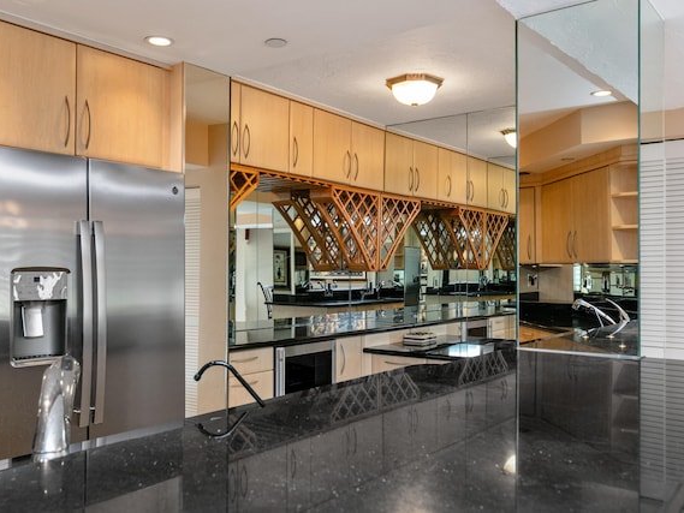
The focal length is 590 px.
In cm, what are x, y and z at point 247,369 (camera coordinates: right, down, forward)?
(-55, 66, 344)

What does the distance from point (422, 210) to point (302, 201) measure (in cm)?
123

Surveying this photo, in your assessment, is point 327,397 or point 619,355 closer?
point 327,397

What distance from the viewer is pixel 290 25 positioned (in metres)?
2.52

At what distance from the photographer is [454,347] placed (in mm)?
4340

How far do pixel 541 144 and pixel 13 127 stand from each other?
215 centimetres

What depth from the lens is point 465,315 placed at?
4.64 metres

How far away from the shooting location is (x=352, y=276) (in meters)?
4.47

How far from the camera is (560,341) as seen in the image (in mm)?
2383

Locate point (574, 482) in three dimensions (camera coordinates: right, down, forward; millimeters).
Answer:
(371, 361, 947)

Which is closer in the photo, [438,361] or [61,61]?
[61,61]

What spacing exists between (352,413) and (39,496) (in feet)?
2.31

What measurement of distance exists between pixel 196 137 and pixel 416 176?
216cm

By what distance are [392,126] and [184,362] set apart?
8.54 feet

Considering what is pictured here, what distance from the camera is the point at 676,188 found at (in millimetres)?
4325

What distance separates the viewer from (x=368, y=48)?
3007mm

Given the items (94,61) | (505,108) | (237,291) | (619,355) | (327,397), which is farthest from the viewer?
(505,108)

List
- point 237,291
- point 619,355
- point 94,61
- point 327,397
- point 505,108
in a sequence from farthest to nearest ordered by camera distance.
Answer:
point 505,108
point 237,291
point 94,61
point 619,355
point 327,397

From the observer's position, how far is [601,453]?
1.10 metres

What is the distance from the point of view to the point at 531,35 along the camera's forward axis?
91.0 inches

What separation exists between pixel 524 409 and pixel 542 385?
0.34m

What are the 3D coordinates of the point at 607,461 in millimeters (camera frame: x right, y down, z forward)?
(472, 365, 1052)

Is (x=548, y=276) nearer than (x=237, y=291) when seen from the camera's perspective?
Yes
